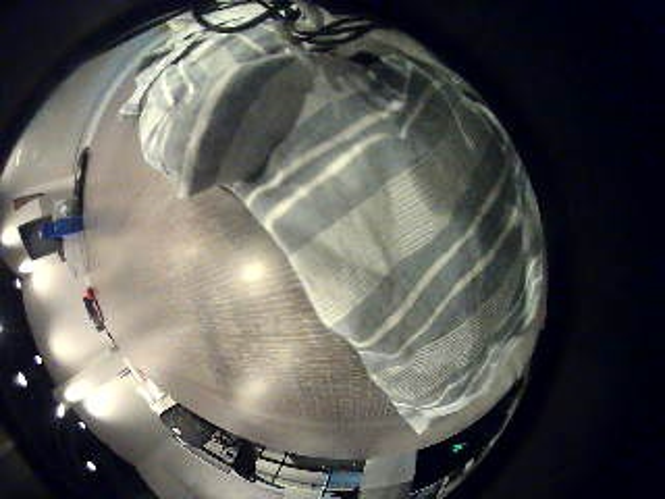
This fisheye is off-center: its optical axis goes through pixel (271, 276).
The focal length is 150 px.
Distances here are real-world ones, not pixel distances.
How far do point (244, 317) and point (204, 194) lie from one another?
6.4 cm

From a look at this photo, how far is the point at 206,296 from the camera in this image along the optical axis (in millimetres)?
84

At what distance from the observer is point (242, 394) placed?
4.09 inches

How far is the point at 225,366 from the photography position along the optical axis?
0.100m

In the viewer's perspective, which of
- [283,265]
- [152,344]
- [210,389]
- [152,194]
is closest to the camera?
[283,265]

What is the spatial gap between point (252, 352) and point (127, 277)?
17.0cm

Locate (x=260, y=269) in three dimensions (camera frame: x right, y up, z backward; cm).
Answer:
(-0.4, 0.3, -6.5)

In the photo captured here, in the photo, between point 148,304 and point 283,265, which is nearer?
point 283,265

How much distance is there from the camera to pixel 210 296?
0.271 ft

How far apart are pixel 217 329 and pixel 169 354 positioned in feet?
0.363

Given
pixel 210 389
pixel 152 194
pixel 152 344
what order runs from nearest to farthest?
pixel 152 194 → pixel 210 389 → pixel 152 344

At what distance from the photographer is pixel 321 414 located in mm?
78

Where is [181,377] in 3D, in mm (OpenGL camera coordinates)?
(-108, -123, -152)

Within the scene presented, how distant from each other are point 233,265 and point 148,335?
0.601ft

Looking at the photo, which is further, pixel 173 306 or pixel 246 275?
pixel 173 306

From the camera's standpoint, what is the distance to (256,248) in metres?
0.063

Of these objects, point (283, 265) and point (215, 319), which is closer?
point (283, 265)

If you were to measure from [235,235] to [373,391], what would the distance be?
0.337ft

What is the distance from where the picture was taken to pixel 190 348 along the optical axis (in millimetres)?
114

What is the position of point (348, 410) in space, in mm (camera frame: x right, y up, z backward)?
(47, -81, -69)

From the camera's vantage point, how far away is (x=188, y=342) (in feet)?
0.367

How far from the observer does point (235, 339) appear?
85 millimetres
